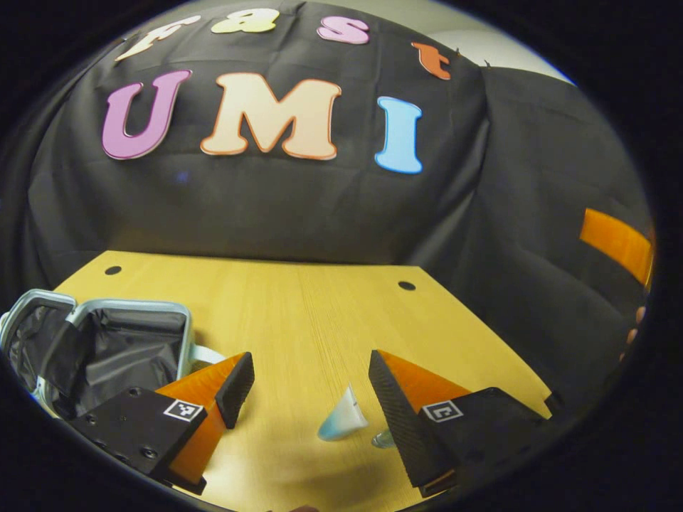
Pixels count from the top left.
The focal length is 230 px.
The image puts the spot at pixel 463,206 at a depth of 75 centimeters.
Looking at the spot at pixel 504,253 and the wooden table at pixel 300,313, the one further back is the spot at pixel 504,253.
In the real scene, the wooden table at pixel 300,313 and the spot at pixel 407,393 are separated by 37 centimeters, point to point.
The estimated distance from the spot at pixel 504,253 to the spot at pixel 248,109 is 92 centimeters.
The z-distance from the camera to the spot at pixel 407,393 is 9 centimeters.
The estimated depth of the spot at pixel 248,109 from the camera is 42 centimeters.
